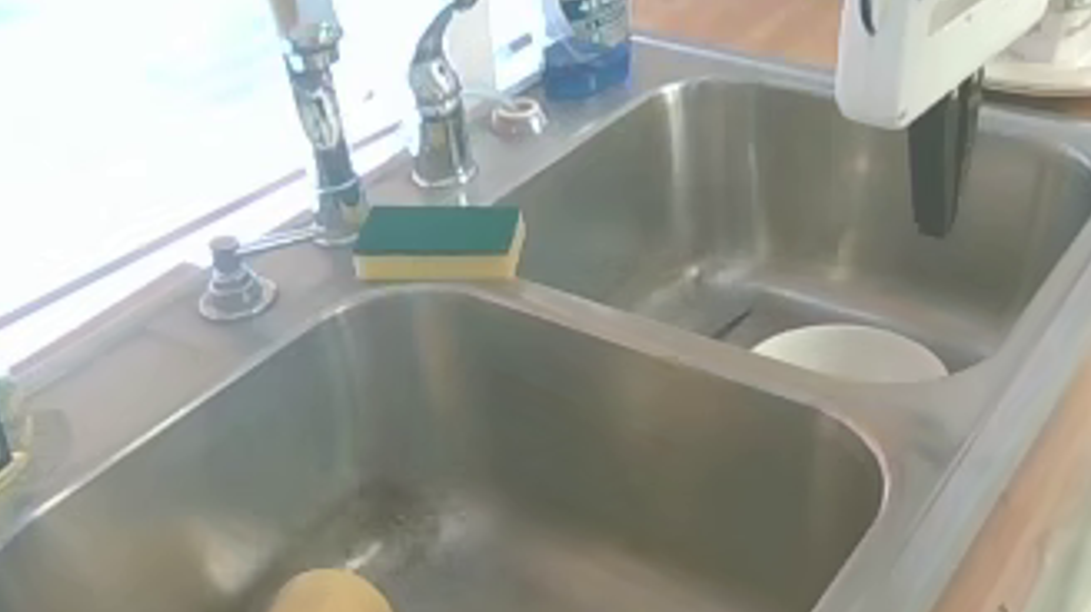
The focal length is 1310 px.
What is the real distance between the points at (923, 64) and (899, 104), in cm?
2.7
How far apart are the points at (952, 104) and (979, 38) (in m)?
0.04
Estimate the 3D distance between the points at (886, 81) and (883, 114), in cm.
1.7
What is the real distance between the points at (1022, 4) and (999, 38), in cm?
3.1
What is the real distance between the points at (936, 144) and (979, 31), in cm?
6.5
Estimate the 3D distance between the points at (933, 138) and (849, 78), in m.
0.10
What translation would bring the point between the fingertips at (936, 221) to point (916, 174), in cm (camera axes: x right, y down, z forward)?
-1.5, -2.5, -2.2
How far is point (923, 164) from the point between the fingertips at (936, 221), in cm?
4.3
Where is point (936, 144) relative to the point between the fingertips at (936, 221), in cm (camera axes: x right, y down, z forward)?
-0.8, -3.9, -4.2
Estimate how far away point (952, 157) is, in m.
0.72
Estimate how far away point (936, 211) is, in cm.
73.8
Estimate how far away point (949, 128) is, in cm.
70.2
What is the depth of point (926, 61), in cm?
63.6
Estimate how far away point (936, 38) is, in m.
0.64
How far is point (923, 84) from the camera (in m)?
0.64
